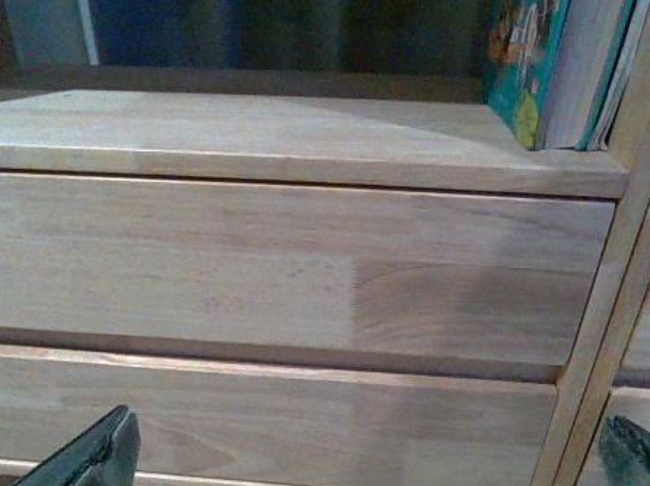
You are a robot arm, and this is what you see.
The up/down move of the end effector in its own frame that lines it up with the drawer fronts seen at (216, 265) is 0.113 m down.
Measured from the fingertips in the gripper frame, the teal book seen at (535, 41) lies 0.141 m to the right, 0.032 m up and 0.352 m forward.
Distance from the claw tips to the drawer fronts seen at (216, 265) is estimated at 0.333 m.
